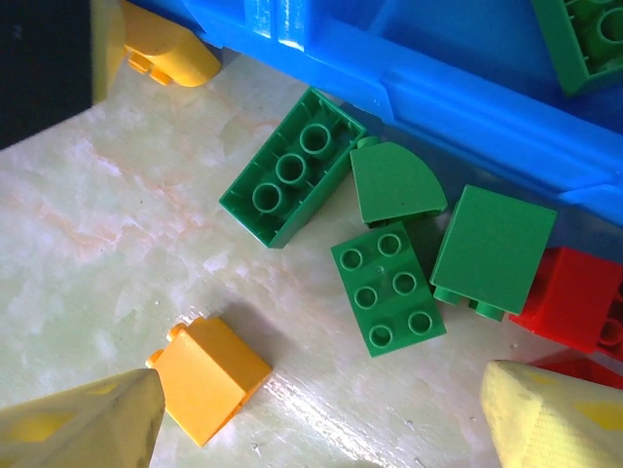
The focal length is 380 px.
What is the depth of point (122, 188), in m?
0.205
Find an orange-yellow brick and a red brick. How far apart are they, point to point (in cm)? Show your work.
Orange-yellow brick: at (209, 382), depth: about 15.4 cm
Red brick: at (574, 297), depth: about 12.7 cm
Gap in the image plane: about 13.6 cm
Depth gap = 15.4 - 12.7 = 2.7 cm
Straight-line distance = sqrt(gap in the image plane^2 + depth gap^2) = sqrt(13.6^2 + 2.7^2) = 13.9 cm
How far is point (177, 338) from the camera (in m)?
0.158
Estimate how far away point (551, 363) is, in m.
0.155
